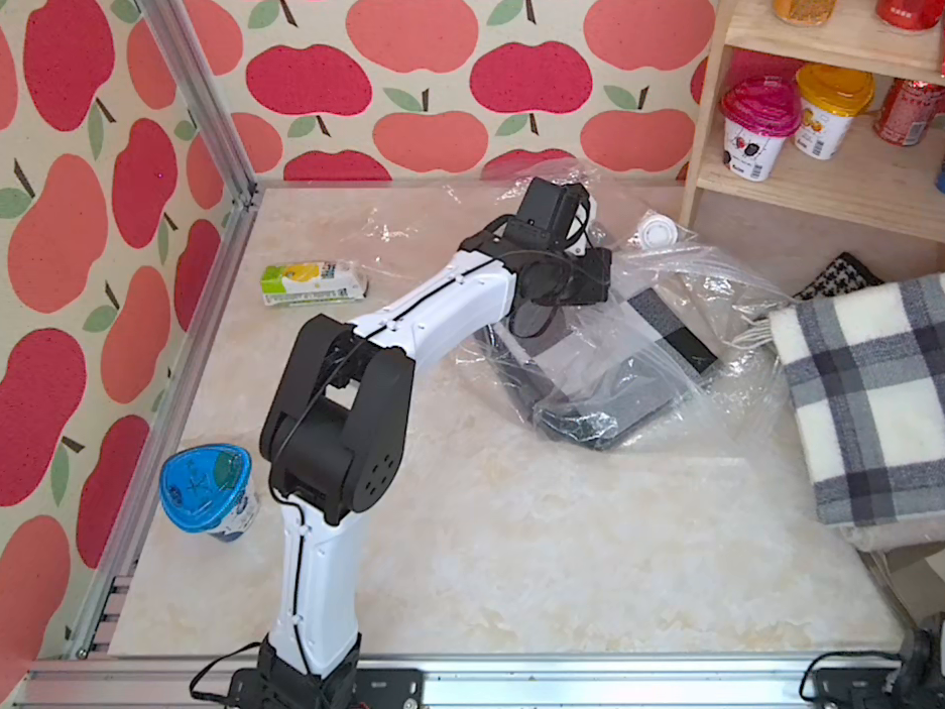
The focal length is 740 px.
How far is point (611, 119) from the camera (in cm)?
117.5
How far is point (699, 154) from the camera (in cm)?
91.3
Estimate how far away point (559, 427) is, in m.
0.898
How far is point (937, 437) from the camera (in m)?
0.786
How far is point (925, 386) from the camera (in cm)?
79.6
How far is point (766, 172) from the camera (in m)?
0.933
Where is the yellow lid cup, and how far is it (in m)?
(830, 97), 0.895 m
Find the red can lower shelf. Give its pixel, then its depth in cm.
(905, 112), 93.0 cm
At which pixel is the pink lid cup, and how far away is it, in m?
(757, 112), 0.868 m
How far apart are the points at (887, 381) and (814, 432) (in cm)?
10.1
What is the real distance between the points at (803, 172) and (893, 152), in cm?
12.3
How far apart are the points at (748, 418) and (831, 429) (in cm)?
9.8
